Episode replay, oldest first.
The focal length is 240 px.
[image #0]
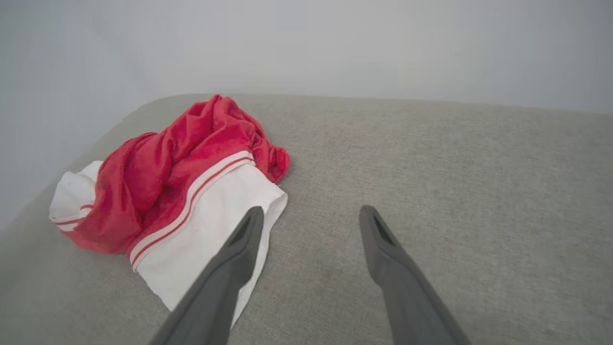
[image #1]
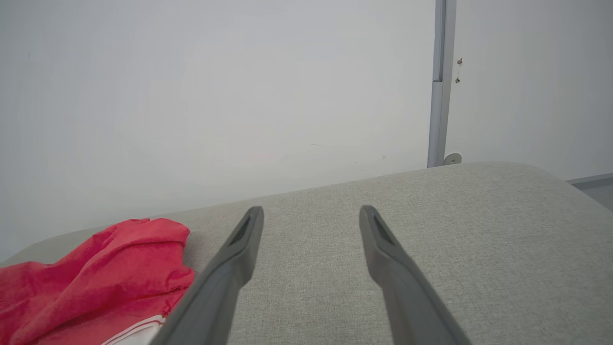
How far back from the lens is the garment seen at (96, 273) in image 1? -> Maybe 9.6in.
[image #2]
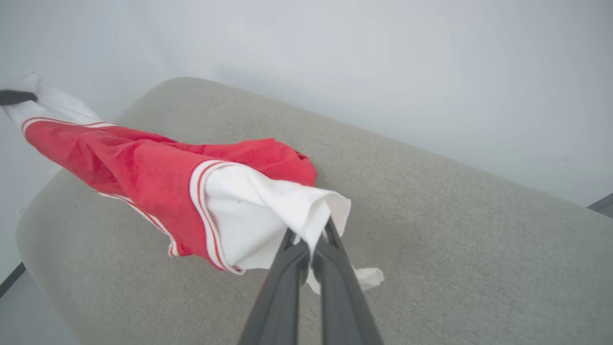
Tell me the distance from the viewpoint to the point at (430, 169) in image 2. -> Depth: 14.2in.
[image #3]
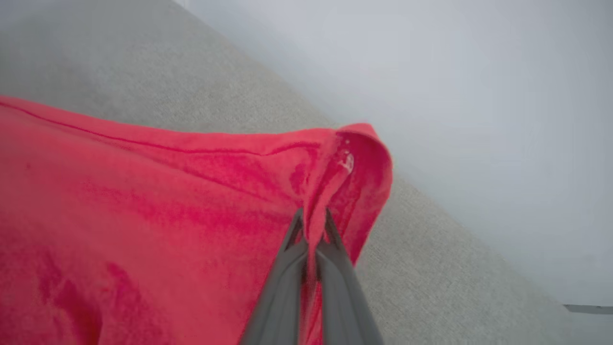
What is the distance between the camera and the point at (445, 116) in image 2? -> That's 17.1in.
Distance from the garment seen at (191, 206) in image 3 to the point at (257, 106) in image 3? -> Looks like 5.4in.
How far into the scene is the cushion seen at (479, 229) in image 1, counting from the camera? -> Somewhere near 10.7in.
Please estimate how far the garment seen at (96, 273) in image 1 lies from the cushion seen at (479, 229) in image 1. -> The distance is about 16.9in.
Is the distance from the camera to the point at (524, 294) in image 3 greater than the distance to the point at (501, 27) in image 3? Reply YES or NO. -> YES
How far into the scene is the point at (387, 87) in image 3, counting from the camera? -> About 12.2in from the camera.
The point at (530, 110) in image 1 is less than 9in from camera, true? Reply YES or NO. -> NO
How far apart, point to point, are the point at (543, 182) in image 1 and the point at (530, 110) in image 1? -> Around 13.3in.
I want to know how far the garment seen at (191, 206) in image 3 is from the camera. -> Close to 8.5in.
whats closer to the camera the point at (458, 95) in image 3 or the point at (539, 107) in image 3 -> The point at (539, 107) in image 3, I think.
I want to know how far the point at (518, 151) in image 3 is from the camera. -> I'd estimate 10.6in.
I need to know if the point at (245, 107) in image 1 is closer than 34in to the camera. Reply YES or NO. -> YES
